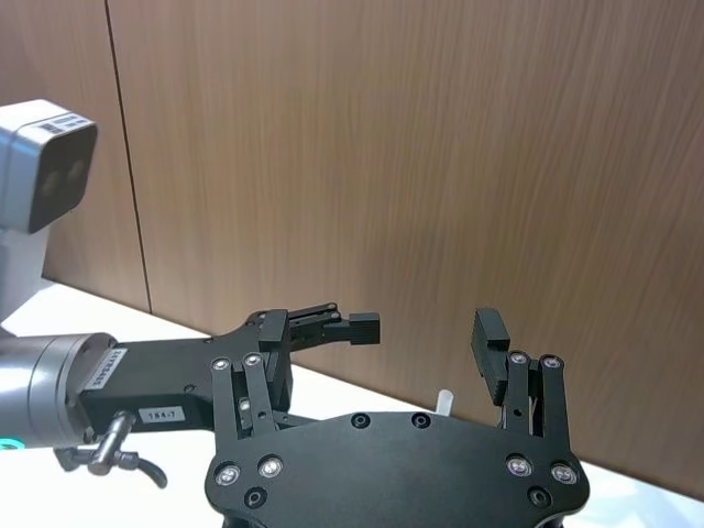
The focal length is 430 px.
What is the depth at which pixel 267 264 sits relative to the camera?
0.56m

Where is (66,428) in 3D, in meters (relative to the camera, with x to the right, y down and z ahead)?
(-0.135, 0.077, 0.201)

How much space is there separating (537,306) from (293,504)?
0.38 meters

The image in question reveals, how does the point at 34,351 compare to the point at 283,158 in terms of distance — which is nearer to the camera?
the point at 34,351

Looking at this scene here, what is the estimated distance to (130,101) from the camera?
0.56 metres

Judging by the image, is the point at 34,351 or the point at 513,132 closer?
the point at 34,351

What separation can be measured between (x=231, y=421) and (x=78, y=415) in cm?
11.8

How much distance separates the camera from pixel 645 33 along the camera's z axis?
32.7 cm

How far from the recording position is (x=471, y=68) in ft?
1.26

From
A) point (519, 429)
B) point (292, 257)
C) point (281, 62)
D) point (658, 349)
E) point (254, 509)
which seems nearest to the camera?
point (254, 509)

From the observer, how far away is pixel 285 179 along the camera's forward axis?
503 mm

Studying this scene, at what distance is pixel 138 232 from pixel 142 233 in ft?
0.04

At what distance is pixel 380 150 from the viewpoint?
17.46 inches

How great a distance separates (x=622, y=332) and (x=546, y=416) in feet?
1.08

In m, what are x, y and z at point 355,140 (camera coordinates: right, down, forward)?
(0.002, -0.129, 0.451)

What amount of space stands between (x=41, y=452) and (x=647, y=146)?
65.2 cm

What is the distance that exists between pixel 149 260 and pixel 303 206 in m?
0.30

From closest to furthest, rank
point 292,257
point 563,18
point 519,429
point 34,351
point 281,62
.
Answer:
1. point 519,429
2. point 34,351
3. point 563,18
4. point 281,62
5. point 292,257

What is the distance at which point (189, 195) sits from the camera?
0.58 meters

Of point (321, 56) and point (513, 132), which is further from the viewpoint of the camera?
point (321, 56)

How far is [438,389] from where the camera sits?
1.671 ft

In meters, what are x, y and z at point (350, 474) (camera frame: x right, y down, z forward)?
(-0.001, 0.051, 0.104)

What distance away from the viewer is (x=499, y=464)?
4.12 inches
